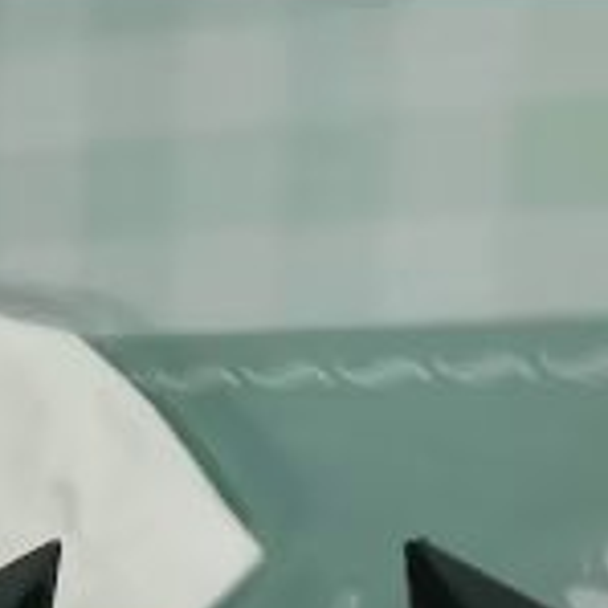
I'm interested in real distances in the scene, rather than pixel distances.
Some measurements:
[INFO] distance between the spot at <344, 540> and the spot at <406, 389>: 6 cm
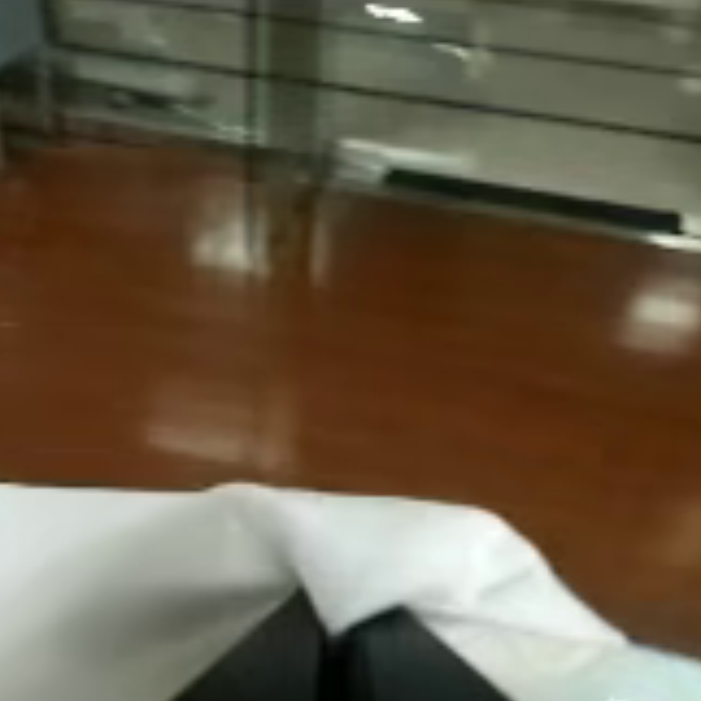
[INFO] distance between the spot at <302, 276> and the spot at <659, 259>: 46 cm
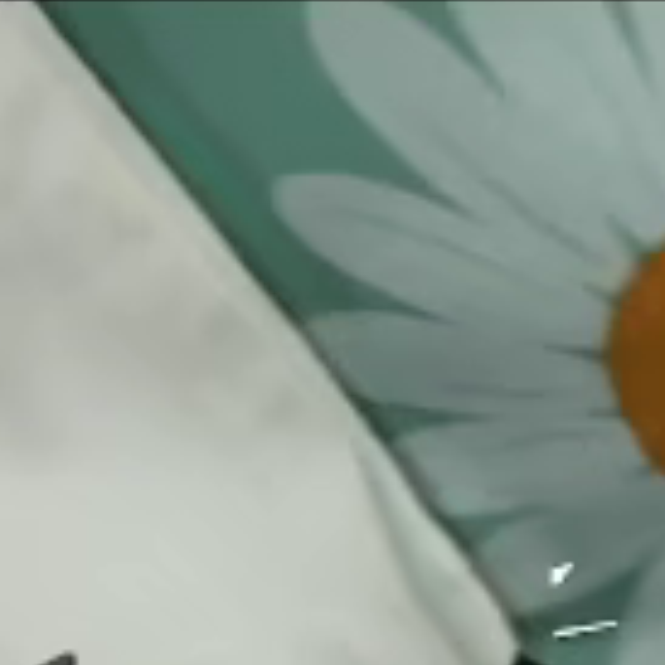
[INFO] distance between the spot at <429, 70> and the spot at <245, 264>: 4 cm
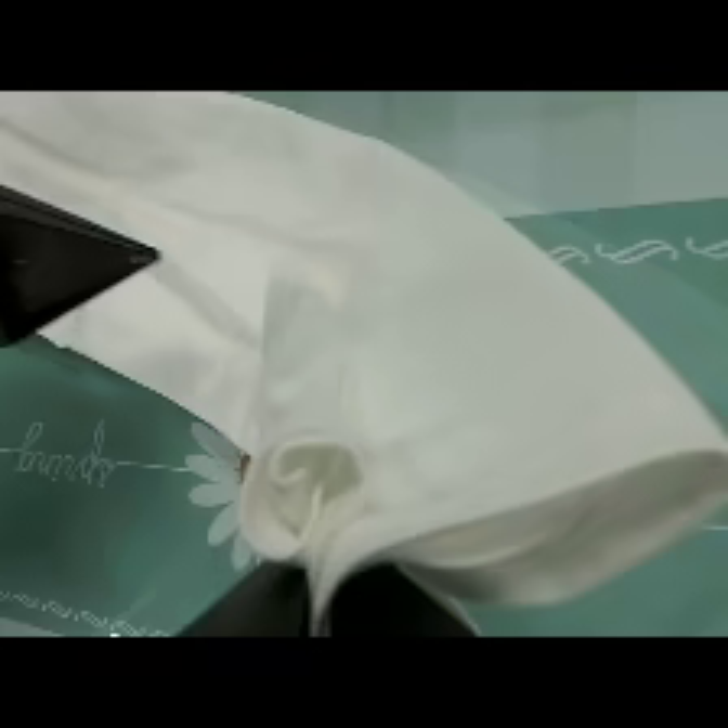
[INFO] distance between the spot at <589, 151> and the spot at <664, 349>: 9 cm
